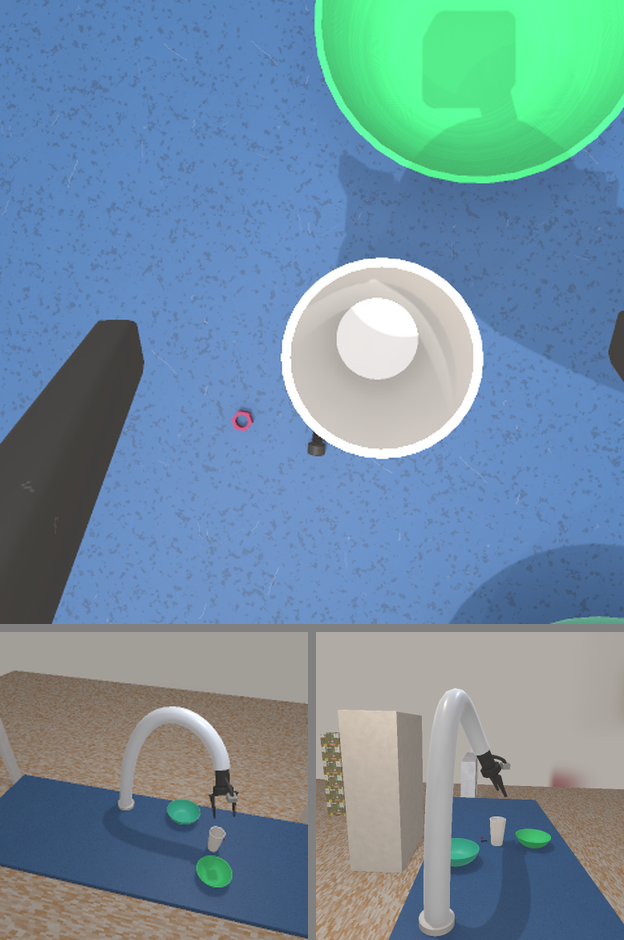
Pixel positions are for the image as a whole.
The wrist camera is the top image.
Range to the cup at (x=382, y=358) in centimeters? Just the number. Answer: 31.5
what depth is the nut at (x=242, y=427) at
I need it in centimeters. Just the number. Answer: 32.3
Estimate the camera's range to the bowl at (x=482, y=78). I need it in centimeters. Just the number. Answer: 30.8
From where this photo was taken, how far away is the surface at (x=126, y=213) in centimeters? Just the number. Answer: 33.0
Could you estimate how far the surface at (x=163, y=230) is from the camera in centimeters? Just the number. Answer: 32.9
Let me know the depth of the bolt at (x=316, y=446). I need it in centimeters. Just the number. Answer: 31.4
Quick one: depth of the surface at (x=185, y=296) in centimeters? Just the number. Answer: 32.8
Estimate how far from the lens the surface at (x=526, y=390) is. I need it in centimeters. Just the number. Answer: 31.3
